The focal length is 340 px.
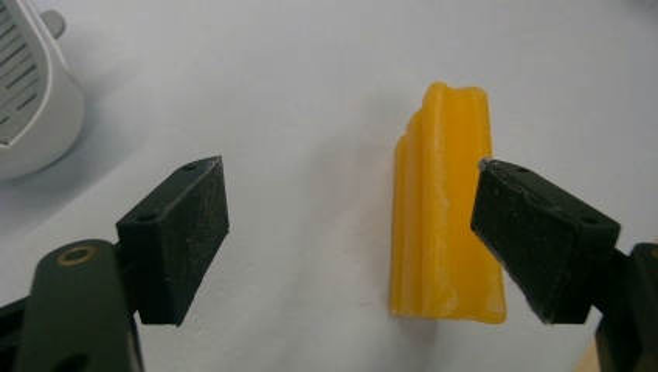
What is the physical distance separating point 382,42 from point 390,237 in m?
0.150

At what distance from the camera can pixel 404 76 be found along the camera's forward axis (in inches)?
9.67

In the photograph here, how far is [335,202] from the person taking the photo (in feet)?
0.683

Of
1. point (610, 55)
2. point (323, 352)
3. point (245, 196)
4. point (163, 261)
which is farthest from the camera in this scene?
point (610, 55)

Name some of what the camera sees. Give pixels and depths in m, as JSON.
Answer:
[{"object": "block", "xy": [446, 210], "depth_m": 0.141}]

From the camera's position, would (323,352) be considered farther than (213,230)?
Yes

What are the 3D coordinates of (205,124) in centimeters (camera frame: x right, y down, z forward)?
(-8.2, -4.1, 22.2)

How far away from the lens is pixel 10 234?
19.0 centimetres

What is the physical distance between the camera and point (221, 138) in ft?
0.718

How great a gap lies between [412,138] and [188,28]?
0.188 meters

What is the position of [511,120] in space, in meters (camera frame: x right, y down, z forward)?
(0.129, -0.047, 0.237)

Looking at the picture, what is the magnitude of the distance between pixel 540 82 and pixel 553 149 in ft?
0.183

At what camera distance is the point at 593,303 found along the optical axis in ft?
0.240

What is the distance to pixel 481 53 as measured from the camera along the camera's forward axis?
257 millimetres

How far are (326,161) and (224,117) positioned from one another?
0.247ft

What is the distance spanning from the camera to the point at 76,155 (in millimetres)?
209

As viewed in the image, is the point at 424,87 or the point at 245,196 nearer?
the point at 245,196

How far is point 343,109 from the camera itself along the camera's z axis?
23.3 centimetres
